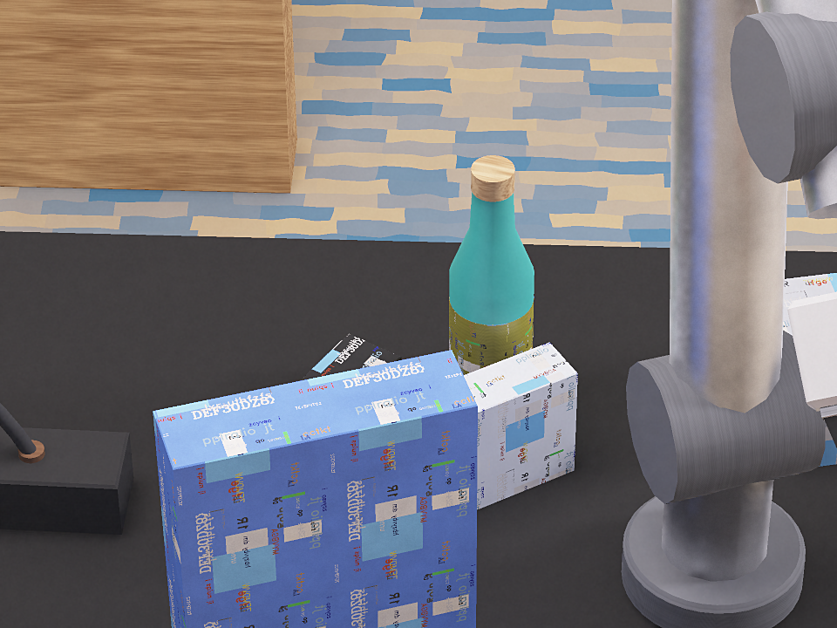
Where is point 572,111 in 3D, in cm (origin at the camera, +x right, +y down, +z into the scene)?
(18.1, -23.9, 360.1)

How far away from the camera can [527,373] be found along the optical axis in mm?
2138

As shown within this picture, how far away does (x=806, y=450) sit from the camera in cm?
199.2

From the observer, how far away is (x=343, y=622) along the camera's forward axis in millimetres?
1902

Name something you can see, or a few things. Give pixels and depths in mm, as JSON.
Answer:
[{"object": "bottle", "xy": [491, 275], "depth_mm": 2126}]

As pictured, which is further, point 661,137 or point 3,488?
point 661,137

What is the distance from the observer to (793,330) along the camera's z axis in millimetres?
1702

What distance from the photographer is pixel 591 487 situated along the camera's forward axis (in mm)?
2189

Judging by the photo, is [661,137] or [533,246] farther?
[661,137]

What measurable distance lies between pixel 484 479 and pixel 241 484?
1.267ft

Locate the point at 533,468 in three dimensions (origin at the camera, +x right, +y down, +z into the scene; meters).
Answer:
(0.082, 0.110, 2.176)

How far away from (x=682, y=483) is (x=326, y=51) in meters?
1.79

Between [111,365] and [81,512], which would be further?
[111,365]

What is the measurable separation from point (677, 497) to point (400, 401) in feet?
0.84

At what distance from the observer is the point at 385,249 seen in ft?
7.84

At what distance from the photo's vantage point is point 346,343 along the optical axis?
225.1 cm

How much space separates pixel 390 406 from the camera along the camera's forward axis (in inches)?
71.44

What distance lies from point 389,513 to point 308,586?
71 mm
